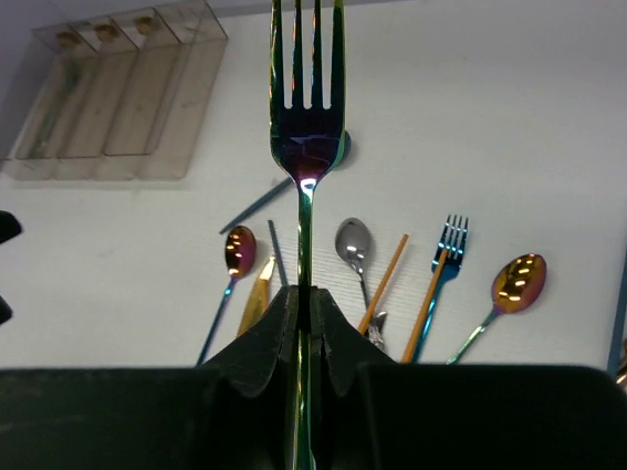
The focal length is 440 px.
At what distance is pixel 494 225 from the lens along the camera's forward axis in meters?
0.388

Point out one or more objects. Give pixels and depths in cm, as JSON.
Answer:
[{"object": "iridescent fork", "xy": [307, 143], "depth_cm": 13.0}]

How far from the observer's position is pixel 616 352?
12.56 inches

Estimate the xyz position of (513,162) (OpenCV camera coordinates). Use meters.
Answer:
(0.185, -0.067, 0.404)

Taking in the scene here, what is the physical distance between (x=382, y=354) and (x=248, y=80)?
52.5cm

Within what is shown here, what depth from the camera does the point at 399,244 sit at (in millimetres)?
394

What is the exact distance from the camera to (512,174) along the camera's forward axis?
1.314ft

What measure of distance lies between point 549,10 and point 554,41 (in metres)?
0.042

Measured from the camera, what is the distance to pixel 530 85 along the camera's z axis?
1.403 feet

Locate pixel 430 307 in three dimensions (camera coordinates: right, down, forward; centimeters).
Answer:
(10.1, 6.3, 37.6)

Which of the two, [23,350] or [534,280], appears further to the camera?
[23,350]

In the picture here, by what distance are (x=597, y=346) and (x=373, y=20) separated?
0.420 metres

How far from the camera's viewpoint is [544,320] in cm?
34.8

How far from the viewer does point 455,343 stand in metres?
0.363

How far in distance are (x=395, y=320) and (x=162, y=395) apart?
1.193ft

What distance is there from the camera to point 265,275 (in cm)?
44.1

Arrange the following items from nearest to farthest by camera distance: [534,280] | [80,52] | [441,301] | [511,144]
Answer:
[534,280], [441,301], [511,144], [80,52]

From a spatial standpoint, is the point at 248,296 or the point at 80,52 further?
the point at 80,52
